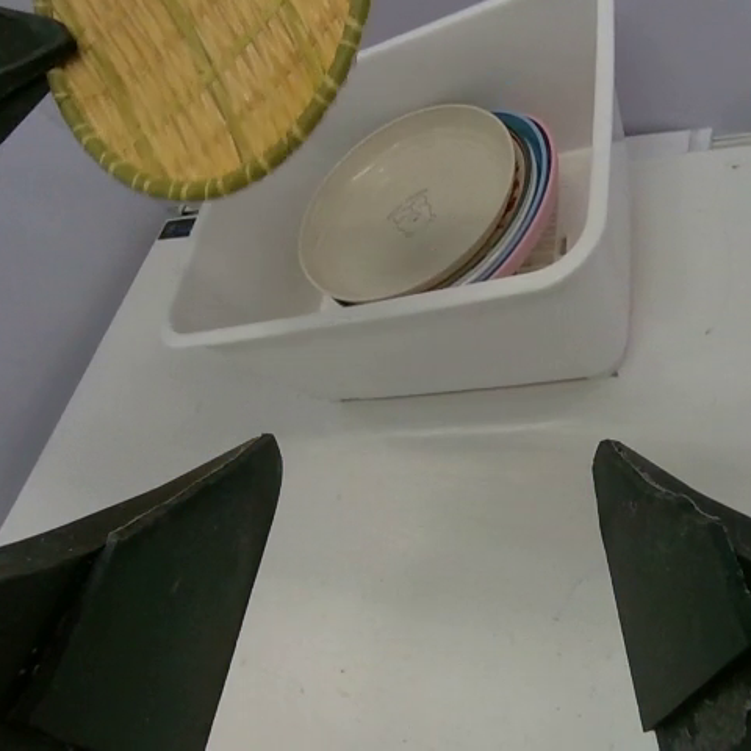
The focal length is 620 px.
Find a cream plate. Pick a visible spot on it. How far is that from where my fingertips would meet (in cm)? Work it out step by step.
Where the fingertips would meet: pixel (436, 453), depth ≈ 14.9 cm
Cream plate: pixel (410, 204), depth ≈ 50.6 cm
Forward = object depth - fingertip depth = 50.6 - 14.9 = 35.7 cm
Right of the fingertips ≈ -3.6 cm
Down from the fingertips ≈ -16.6 cm
Straight-line distance = sqrt(forward^2 + right^2 + down^2) = sqrt(35.7^2 + (-3.6)^2 + (-16.6)^2) = 39.5 cm
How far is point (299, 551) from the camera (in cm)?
51.5
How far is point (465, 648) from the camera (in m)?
0.42
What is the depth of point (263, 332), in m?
0.40
